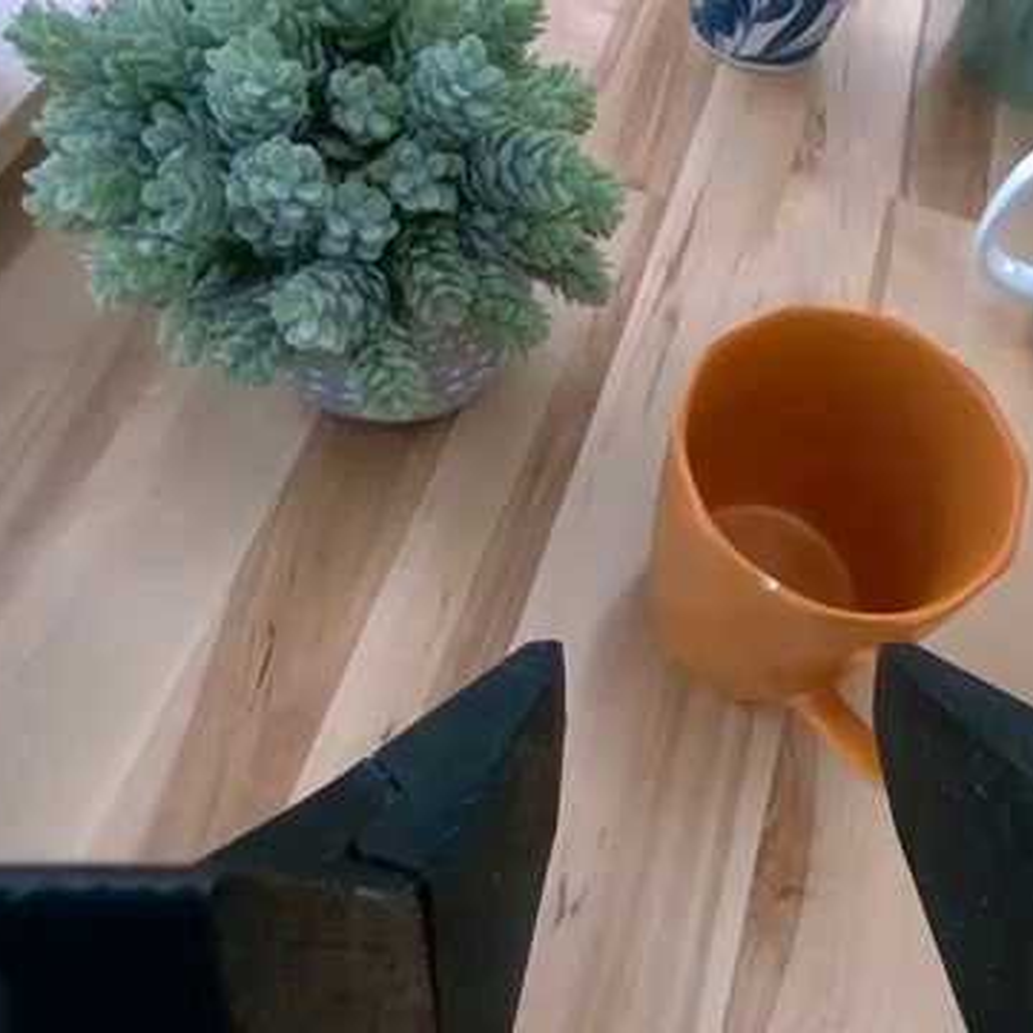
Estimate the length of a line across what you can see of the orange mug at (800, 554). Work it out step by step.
Real size ≈ 11.5 cm
Edge pixels: (721, 693), (925, 340)
Size in pixels = √((925 − 721)² + (693 − 340)²) = 408 px
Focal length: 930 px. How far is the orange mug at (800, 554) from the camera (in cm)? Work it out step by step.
Depth = focal length × real size / size in pixels = 930 × 11.5 / 408 = 26.2 cm
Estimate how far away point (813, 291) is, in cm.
37.3
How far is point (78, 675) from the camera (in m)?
0.26
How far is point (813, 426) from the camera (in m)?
0.28
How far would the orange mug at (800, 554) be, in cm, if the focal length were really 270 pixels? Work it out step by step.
Depth = focal length × real size / size in pixels = 270 × 11.5 / 408 = 7.6 cm
